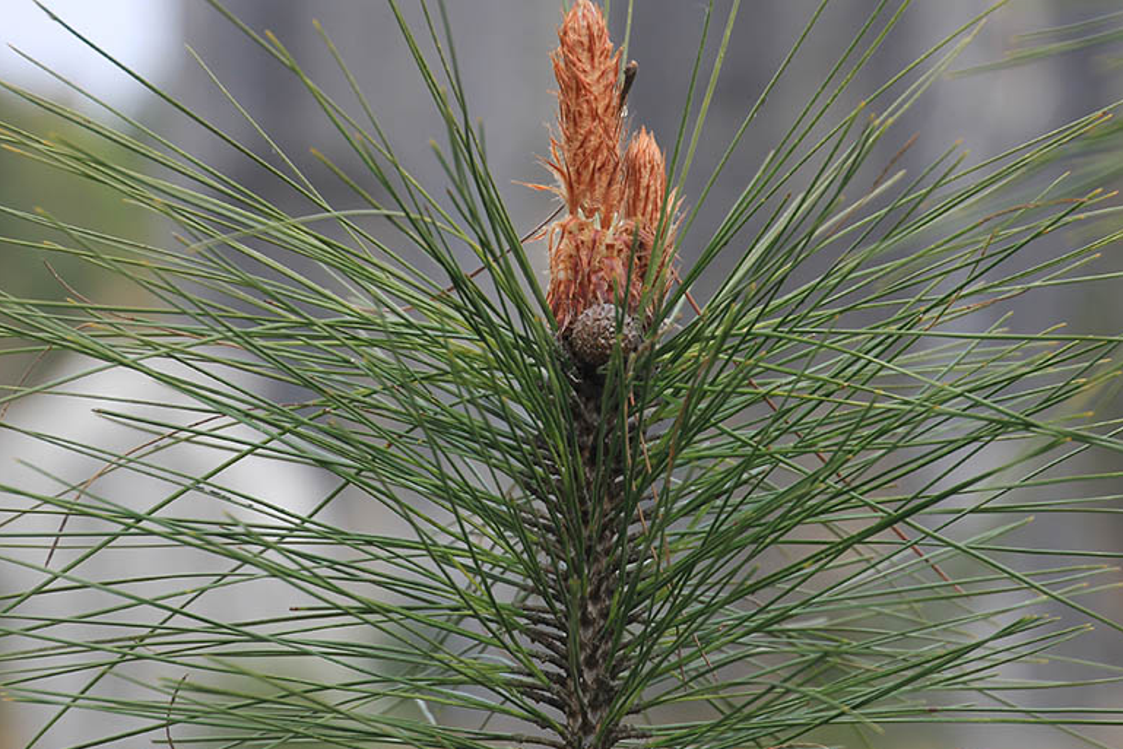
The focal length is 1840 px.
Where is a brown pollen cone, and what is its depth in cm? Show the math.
Pixel: (602, 181)
Endpoints: (584, 0), (609, 301)
Apparent span = √((609 - 584)² + (301 - 0)²) = 302 px
Real span ≈ 6.3 cm
Depth = focal length · real span / apparent span = 1840 · 6.3 / 302 = 38.4 cm
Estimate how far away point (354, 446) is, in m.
0.387
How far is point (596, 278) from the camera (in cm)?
38.4
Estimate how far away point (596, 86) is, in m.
0.376
